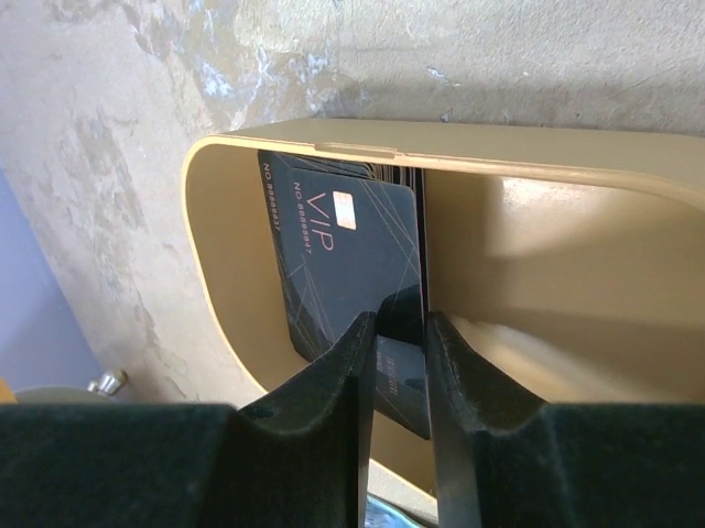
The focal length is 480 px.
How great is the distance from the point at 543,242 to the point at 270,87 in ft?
0.401

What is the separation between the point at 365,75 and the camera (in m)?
0.153

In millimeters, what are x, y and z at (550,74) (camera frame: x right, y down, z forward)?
(47, -46, 110)

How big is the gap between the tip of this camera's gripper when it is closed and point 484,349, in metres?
0.030

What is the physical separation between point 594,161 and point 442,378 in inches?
1.99

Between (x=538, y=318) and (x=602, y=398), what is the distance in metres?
0.029

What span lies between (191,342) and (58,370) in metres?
0.440

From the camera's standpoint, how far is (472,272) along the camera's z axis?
5.72 inches

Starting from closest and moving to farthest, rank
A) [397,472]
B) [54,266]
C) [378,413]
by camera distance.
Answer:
[397,472], [378,413], [54,266]

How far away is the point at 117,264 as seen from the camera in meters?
0.427

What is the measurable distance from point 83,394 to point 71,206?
20.9 centimetres

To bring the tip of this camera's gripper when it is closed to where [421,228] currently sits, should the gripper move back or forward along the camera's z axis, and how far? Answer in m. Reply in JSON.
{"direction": "back", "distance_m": 0.021}

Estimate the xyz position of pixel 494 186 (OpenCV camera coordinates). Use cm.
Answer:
(3.9, -2.1, 12.8)

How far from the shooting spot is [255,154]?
0.173m

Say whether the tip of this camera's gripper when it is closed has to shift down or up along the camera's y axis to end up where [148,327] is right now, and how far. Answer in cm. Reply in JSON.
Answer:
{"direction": "down", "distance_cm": 3.8}

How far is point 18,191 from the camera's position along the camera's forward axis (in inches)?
23.61

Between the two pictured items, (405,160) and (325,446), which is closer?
(325,446)

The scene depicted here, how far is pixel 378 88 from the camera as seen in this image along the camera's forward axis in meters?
0.151

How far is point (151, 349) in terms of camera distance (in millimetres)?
457

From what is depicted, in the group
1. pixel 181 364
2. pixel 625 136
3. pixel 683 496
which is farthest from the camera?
pixel 181 364

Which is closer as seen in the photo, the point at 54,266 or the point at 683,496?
the point at 683,496

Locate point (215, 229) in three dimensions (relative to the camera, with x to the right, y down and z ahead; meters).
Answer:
(-0.050, -0.013, 0.185)

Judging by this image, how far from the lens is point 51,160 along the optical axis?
0.446 m

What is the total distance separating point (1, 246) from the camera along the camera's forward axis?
66.4cm

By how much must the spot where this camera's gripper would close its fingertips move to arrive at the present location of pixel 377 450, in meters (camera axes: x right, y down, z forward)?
(-0.007, 0.042, 0.003)

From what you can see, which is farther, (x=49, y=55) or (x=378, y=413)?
(x=49, y=55)

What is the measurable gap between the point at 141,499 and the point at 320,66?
0.157 meters
